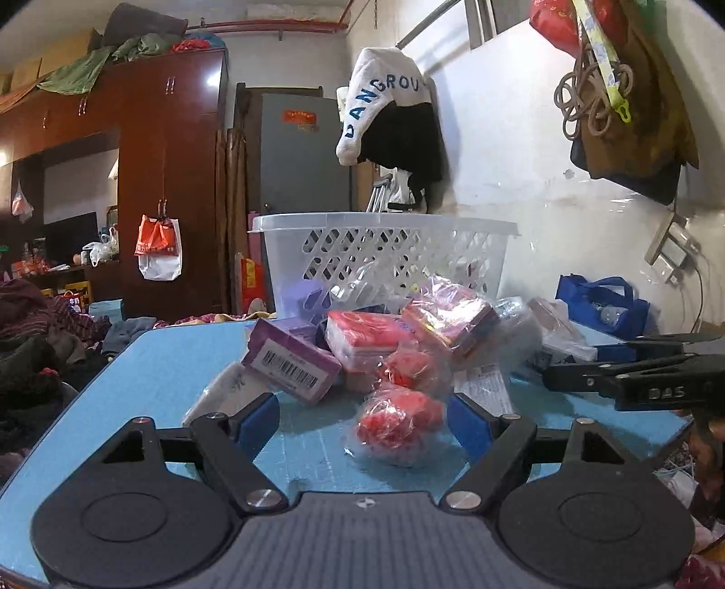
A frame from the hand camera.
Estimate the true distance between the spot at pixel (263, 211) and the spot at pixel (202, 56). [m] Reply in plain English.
Straight-line distance, the spot at pixel (263, 211) to the spot at pixel (202, 56): 1.39 metres.
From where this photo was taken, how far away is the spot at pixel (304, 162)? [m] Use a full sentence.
The range from the camera to the spot at pixel (304, 162) is 2.48 metres.
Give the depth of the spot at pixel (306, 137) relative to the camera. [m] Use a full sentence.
As far as I can tell, the spot at pixel (306, 137) is 2.43 metres from the camera.
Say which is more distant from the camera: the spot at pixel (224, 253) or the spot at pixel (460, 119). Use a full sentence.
In terms of distance to the camera, between the spot at pixel (224, 253) and the spot at pixel (460, 119) the larger belongs to the spot at pixel (224, 253).
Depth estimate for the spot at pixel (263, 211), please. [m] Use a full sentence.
The range from the camera to the spot at pixel (263, 211) is 2.48 metres.
